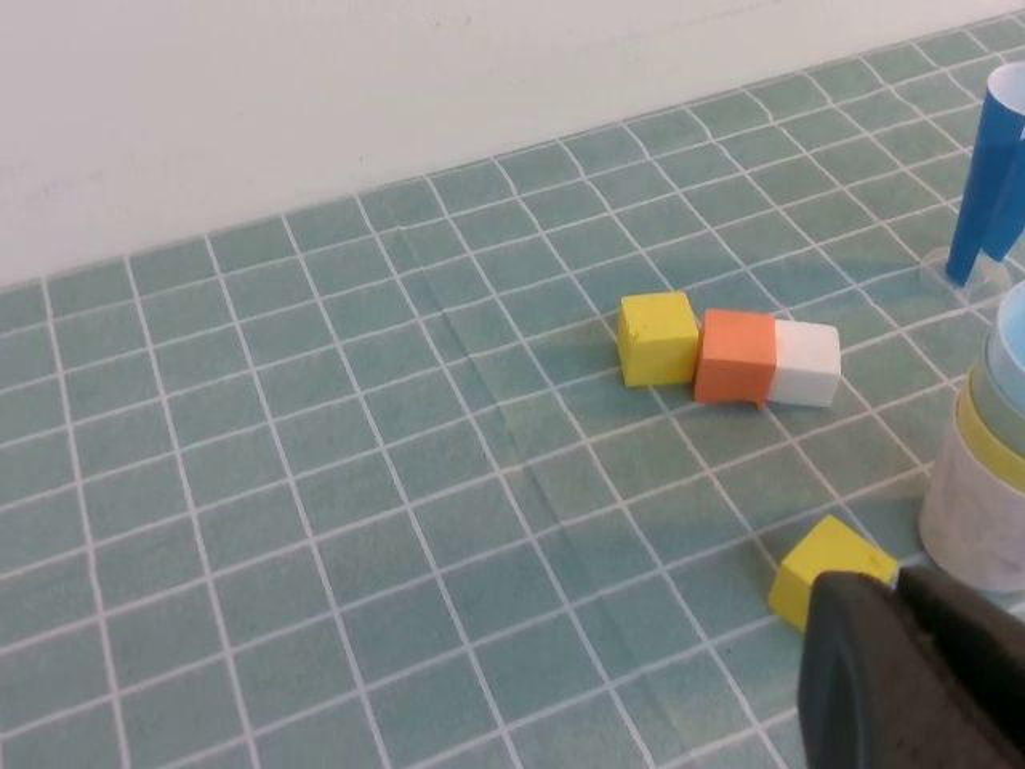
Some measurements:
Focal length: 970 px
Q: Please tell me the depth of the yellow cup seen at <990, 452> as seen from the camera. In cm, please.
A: 37 cm
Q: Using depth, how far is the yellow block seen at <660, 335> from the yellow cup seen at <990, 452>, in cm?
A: 17 cm
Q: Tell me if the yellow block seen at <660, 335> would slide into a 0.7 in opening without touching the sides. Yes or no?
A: no
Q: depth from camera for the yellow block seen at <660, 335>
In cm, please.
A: 50 cm
